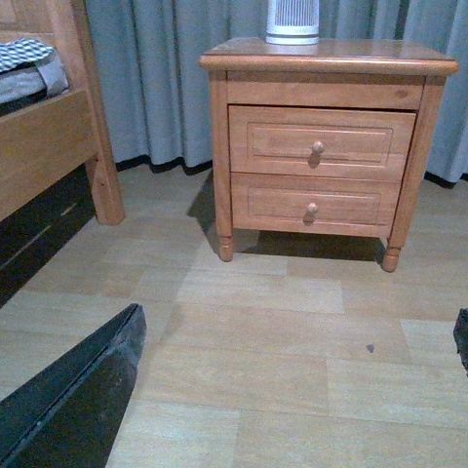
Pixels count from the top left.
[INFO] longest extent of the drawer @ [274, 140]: 34.9 centimeters
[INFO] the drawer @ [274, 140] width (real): 13.0 centimeters
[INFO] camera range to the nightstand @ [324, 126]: 74.9 centimeters
